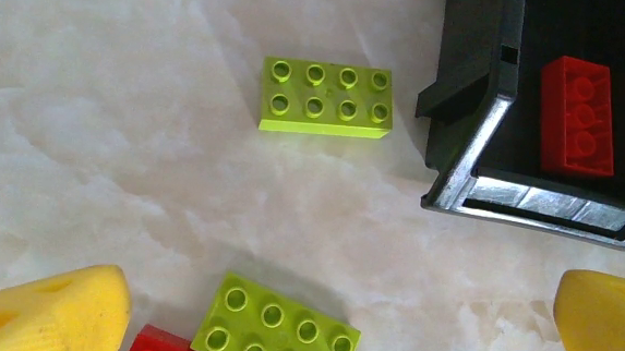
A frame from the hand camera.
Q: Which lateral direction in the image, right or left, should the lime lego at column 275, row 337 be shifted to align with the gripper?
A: Right.
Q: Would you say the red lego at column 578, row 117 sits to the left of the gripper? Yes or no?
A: No.
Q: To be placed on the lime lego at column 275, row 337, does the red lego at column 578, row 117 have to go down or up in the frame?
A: Down.
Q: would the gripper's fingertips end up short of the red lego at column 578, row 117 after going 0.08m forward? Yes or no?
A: Yes.
